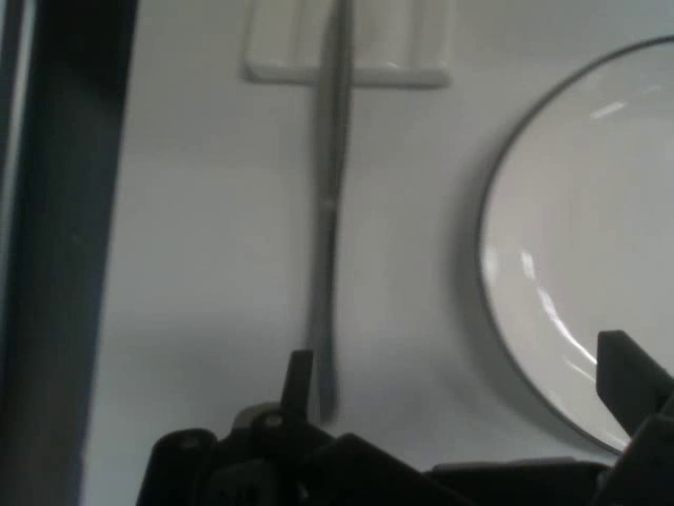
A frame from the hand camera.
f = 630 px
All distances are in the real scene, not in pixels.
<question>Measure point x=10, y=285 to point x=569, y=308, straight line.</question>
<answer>Point x=10, y=285 and point x=569, y=308 sit about 42.0 centimetres from each other.</answer>
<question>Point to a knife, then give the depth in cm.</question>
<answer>x=325, y=212, 33.3 centimetres</answer>
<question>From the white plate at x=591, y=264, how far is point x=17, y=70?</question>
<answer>The distance separating the white plate at x=591, y=264 and point x=17, y=70 is roughly 41.5 centimetres.</answer>
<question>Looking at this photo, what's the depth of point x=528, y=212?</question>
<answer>Point x=528, y=212 appears at a camera distance of 29.6 centimetres.</answer>
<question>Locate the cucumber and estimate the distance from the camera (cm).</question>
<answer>I can't spot any cucumber.</answer>
